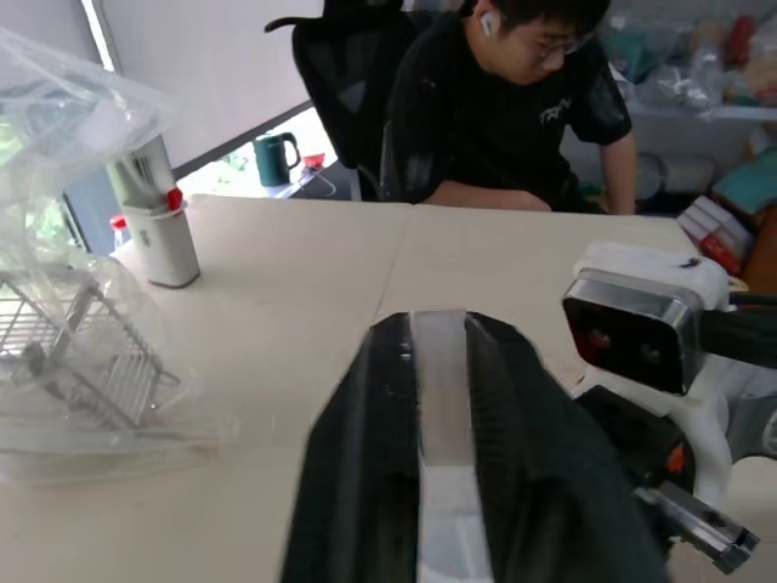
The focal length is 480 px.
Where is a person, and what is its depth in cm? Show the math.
Location: (510, 109)
Edges: (390, 97), (625, 108)
Apparent size = sqrt((625 - 390)^2 + (108 - 97)^2) = 235 px
Actual size ≈ 48.0 cm
Depth = focal length * actual size / apparent size = 480 * 48.0 / 235 = 98.0 cm
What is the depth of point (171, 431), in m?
0.362
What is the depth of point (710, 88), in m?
1.328
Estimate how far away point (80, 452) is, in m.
0.317
